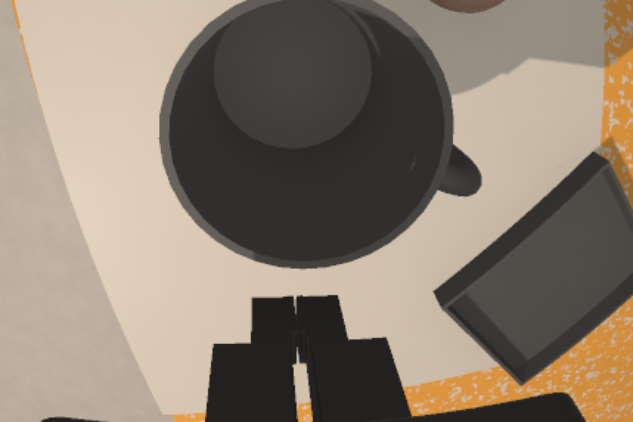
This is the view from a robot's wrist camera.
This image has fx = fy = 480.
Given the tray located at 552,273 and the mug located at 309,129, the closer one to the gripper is the mug.
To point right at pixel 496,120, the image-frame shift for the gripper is up.
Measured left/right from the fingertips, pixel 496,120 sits five inches to the right.
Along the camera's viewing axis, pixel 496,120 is ten inches out.
